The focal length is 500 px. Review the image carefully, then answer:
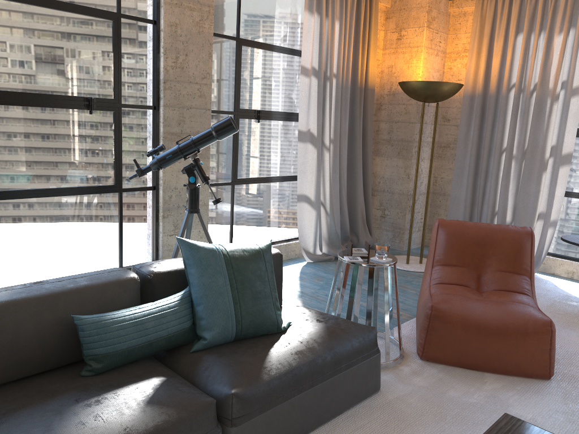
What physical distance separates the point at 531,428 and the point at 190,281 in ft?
4.89

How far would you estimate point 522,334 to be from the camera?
2.86 metres

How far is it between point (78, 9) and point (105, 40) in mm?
257

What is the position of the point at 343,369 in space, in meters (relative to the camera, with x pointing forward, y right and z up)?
(2.39, 0.26, -0.73)

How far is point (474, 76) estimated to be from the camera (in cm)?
535

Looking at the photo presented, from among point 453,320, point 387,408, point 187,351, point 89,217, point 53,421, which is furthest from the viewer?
point 89,217

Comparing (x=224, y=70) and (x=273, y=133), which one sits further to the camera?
(x=273, y=133)

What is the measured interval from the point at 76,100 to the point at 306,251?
2.59 metres

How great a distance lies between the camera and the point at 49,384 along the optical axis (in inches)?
73.5

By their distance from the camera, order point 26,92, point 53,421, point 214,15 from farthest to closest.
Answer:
point 214,15 → point 26,92 → point 53,421

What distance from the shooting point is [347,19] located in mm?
4953

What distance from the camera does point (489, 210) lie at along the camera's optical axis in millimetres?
5230

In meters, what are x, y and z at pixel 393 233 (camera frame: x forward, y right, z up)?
(5.83, 1.21, -0.19)

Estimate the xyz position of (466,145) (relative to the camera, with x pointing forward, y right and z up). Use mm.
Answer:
(5482, 1938, 782)

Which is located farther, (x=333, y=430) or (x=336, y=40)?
(x=336, y=40)

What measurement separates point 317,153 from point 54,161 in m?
2.41

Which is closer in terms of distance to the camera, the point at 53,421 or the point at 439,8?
the point at 53,421

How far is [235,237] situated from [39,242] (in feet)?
5.72

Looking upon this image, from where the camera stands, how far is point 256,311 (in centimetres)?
230

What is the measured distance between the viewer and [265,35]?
453 centimetres

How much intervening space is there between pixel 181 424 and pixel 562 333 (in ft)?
9.68

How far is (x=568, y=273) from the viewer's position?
5.04 meters

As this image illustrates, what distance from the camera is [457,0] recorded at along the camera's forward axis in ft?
18.0
